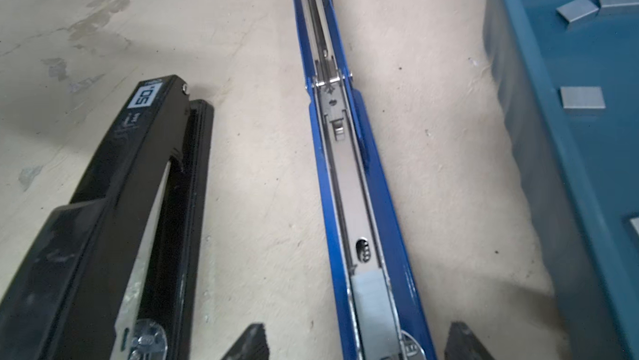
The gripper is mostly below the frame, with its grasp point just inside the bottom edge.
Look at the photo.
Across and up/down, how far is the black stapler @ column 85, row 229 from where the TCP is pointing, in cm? 9.8 cm to the left, then 1.6 cm up
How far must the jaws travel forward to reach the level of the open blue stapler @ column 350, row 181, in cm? 5.8 cm
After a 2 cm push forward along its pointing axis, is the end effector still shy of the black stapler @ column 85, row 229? Yes
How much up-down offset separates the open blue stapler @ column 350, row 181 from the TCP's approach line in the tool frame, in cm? 2.0 cm up
